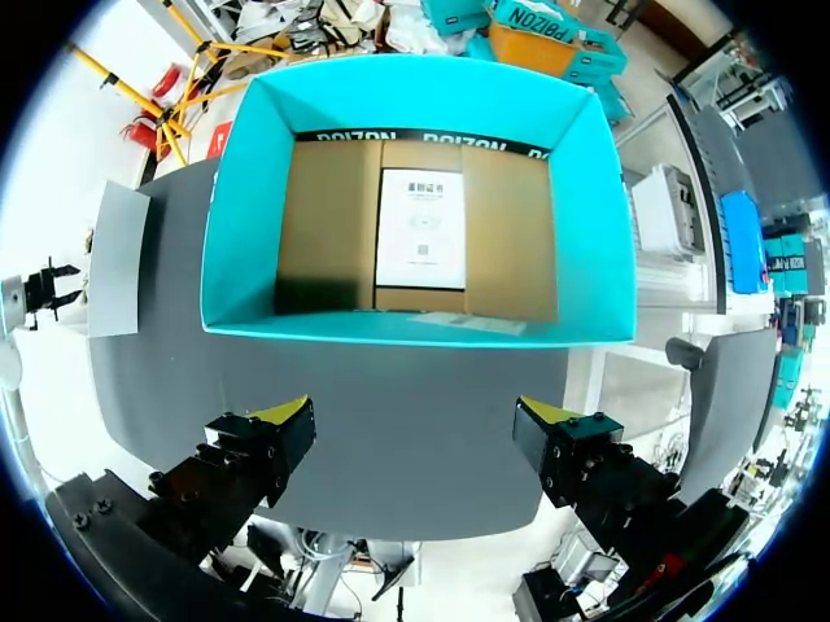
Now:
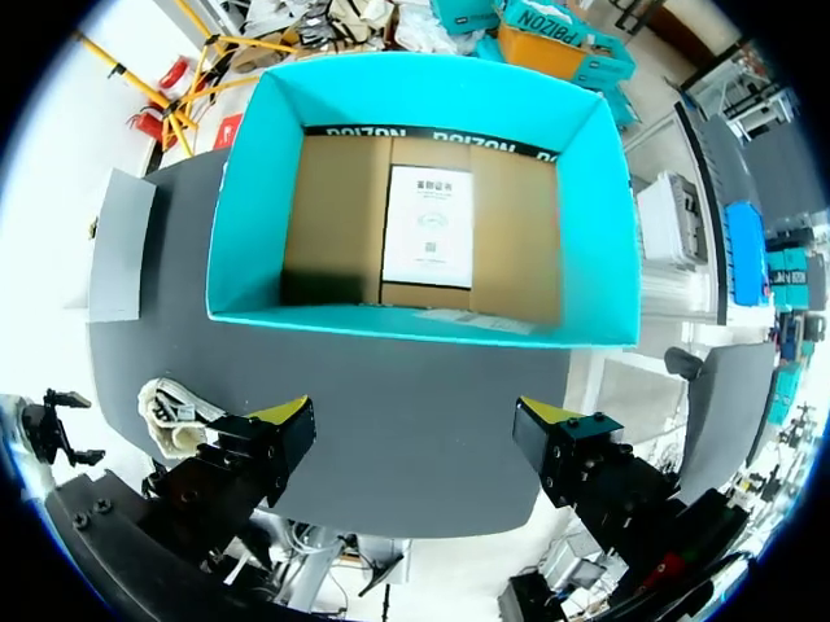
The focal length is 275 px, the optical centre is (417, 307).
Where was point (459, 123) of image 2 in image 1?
[449, 124]
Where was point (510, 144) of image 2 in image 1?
[501, 143]
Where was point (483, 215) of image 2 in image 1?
[475, 216]
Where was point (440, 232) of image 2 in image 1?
[432, 234]
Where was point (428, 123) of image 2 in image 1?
[418, 125]
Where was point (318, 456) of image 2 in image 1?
[319, 462]
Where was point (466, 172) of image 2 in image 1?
[457, 173]
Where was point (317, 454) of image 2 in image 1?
[317, 457]
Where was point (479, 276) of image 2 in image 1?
[472, 277]
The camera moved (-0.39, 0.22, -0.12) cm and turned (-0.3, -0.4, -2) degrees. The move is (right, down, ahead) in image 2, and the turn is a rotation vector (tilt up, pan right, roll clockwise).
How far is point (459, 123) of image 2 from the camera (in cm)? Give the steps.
In image 1: (449, 124)
Lens distortion: too large to triangulate
Estimated depth ≈ 29.8 cm
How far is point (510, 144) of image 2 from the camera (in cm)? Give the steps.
In image 1: (501, 143)
Lens distortion: too large to triangulate
Estimated depth ≈ 32.1 cm
